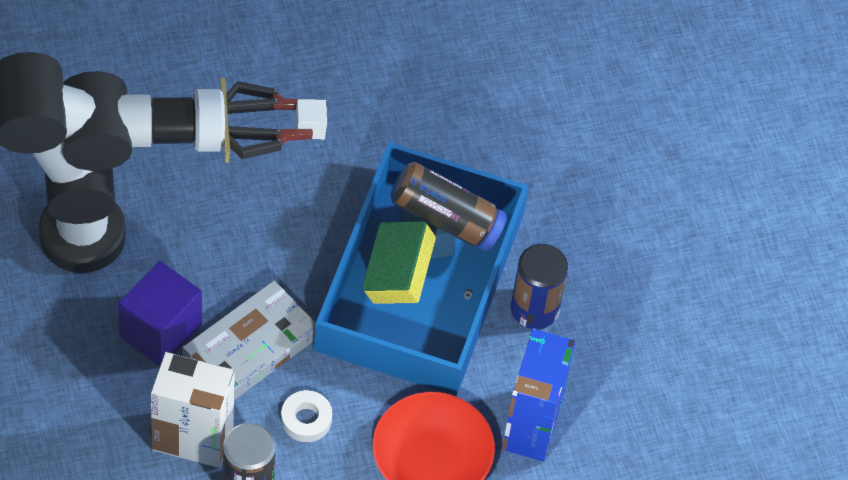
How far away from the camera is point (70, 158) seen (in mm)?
3924

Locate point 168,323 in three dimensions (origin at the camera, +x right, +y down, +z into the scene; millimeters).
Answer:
(-331, 108, 4002)

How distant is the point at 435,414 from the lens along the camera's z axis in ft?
13.286

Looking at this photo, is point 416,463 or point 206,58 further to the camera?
point 206,58

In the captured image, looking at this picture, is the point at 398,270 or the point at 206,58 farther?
the point at 206,58

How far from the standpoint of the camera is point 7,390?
13.265ft

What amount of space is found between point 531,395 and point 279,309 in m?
0.395

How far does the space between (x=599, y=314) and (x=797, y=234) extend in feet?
1.013

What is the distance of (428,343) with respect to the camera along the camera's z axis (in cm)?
411.6

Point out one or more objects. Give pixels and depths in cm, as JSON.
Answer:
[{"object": "sponge", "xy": [399, 262], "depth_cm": 405.9}, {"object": "jar", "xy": [448, 206], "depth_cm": 407.5}]

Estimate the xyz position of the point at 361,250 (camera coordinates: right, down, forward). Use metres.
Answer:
(-0.085, 0.014, 4.182)

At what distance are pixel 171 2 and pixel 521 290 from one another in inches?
27.55

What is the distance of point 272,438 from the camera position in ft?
12.787

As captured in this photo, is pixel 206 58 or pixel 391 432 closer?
pixel 391 432

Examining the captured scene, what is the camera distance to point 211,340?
13.338ft

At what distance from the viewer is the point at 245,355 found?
4057mm

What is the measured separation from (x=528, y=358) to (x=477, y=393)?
0.580 feet

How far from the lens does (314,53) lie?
4344 mm
